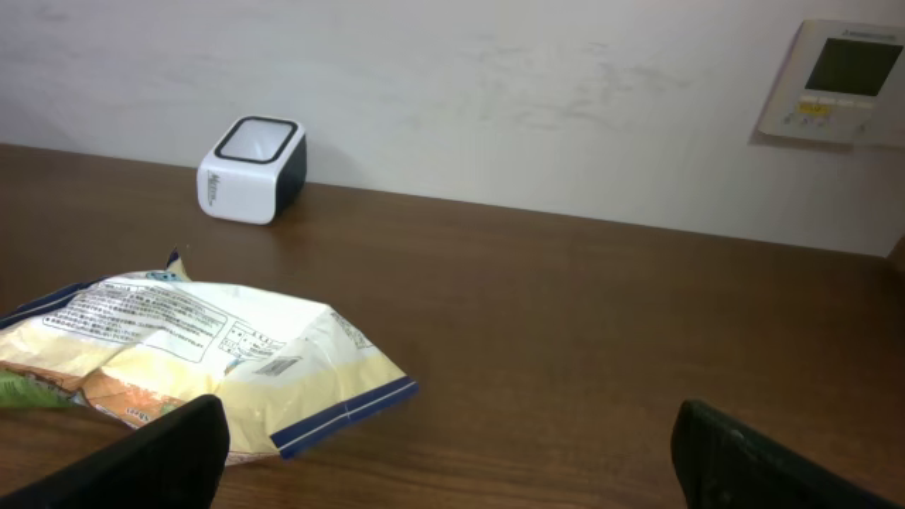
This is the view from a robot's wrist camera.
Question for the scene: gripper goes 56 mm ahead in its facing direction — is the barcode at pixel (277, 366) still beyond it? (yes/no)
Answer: yes
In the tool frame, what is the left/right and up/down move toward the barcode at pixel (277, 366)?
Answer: left by 9.5 cm, down by 9.1 cm
